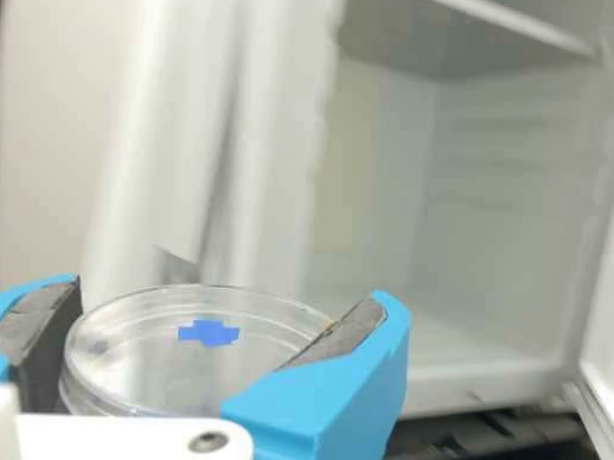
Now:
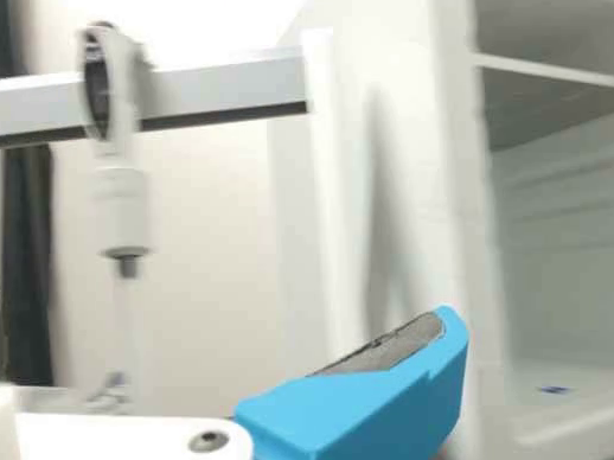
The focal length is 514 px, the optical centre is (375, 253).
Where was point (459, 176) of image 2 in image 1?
[293, 95]
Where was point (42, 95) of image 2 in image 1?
out of view
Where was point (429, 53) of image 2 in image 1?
out of view
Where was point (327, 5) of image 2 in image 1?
out of view
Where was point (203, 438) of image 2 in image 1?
on the gripper
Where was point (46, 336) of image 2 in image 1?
out of view
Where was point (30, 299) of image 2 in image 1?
out of view
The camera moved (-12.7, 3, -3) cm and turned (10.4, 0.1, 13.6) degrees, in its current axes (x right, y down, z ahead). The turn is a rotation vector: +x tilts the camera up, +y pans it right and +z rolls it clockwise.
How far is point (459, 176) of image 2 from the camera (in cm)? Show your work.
Same point in image 1: (293, 95)
Lens distortion: small
With the camera's turn undone = (293, 95) rotated by (-10.4, -0.1, -13.6) degrees = (272, 215)
Disparity in x = 272 - 459 = -187 px
Pixels from centre = 272 - 375 = -103 px
Depth = (focal length * move right - pixels from centre * move ahead) / disparity = (514 * (-12.7) - (-103) * (-3)) / (-187) = (-6527.8 - 309) / (-187) = -6836.8 / (-187) = 36.6 cm
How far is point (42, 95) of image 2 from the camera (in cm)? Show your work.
Same point in image 1: out of view, so can't triangulate
Depth: about 40.1 cm
